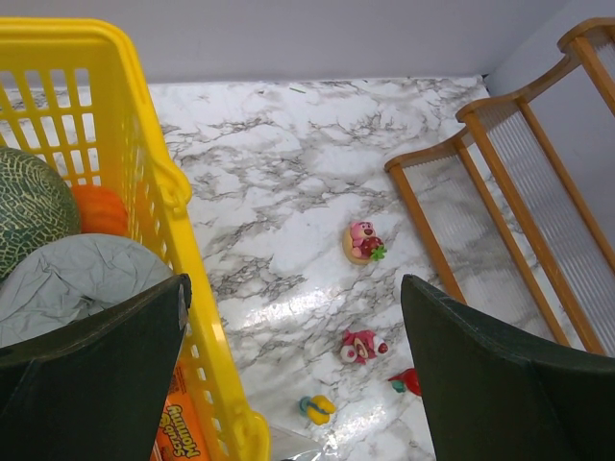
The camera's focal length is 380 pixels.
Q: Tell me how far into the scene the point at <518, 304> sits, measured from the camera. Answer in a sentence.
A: Relative to the camera, the point at <518, 304> sits at a depth of 64.7 cm.
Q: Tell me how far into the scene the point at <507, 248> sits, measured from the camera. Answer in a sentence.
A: Relative to the camera, the point at <507, 248> sits at a depth of 67.1 cm.
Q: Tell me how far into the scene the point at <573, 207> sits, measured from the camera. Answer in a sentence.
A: Relative to the camera, the point at <573, 207> sits at a depth of 57.5 cm.
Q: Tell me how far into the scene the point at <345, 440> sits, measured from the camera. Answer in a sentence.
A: Relative to the camera, the point at <345, 440> sits at a depth of 47.2 cm.
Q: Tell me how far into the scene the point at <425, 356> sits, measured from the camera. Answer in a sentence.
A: Relative to the camera, the point at <425, 356> sits at a depth of 11.9 cm.
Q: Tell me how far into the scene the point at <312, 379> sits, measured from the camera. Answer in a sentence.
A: Relative to the camera, the point at <312, 379> sits at a depth of 48.3 cm.
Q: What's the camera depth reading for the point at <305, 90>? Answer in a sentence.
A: The camera is separated from the point at <305, 90> by 63.9 cm.
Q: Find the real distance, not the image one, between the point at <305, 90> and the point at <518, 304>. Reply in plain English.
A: Straight-line distance, the point at <305, 90> to the point at <518, 304>: 52.1 cm.
